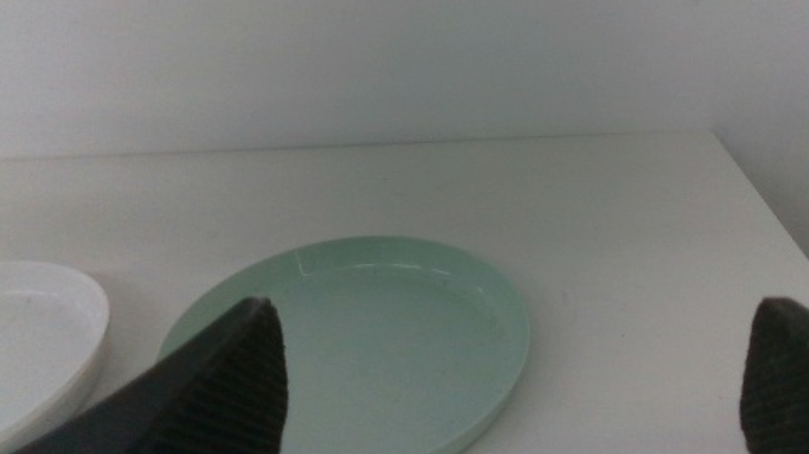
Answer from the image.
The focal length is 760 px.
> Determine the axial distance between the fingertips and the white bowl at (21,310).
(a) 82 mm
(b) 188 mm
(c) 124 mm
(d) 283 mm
d
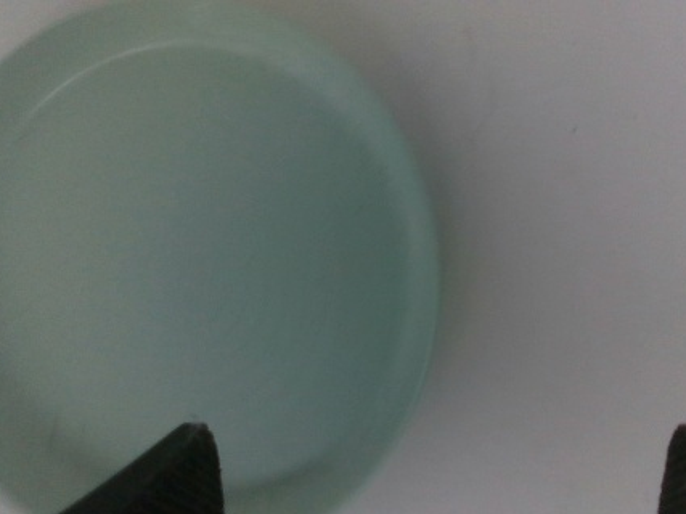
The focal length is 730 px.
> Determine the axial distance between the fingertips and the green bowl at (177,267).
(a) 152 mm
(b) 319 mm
a
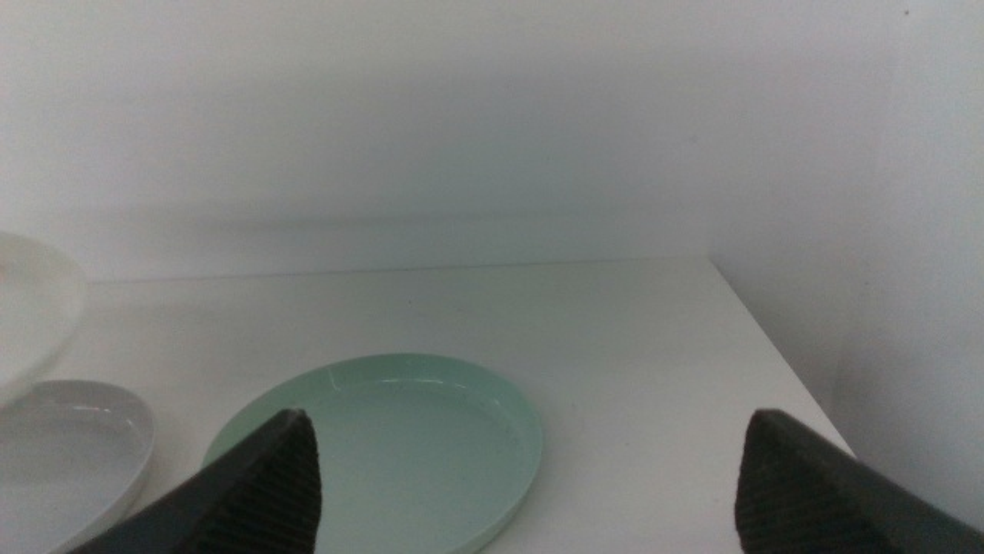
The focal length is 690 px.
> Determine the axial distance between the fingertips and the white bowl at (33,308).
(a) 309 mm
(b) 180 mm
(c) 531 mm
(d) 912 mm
a
